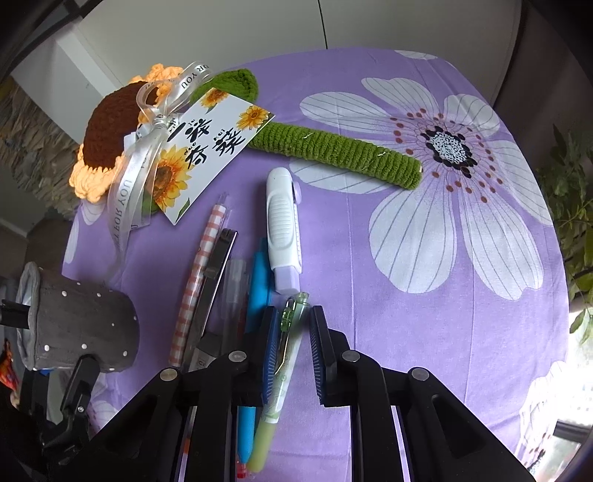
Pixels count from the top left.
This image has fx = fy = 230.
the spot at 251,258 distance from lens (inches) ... 5.7
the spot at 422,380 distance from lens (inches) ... 2.4
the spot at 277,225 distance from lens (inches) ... 4.9
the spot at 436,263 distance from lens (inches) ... 4.8
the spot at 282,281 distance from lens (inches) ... 4.6
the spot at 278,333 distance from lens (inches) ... 4.6
